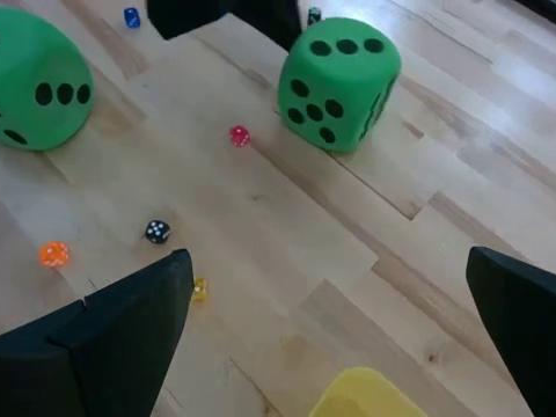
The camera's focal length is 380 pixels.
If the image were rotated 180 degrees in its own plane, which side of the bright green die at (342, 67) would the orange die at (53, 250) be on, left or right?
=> Right
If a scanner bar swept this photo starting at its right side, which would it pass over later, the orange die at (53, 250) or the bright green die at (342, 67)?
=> The orange die
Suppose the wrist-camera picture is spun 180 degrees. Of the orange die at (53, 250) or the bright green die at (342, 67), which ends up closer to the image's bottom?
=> The bright green die
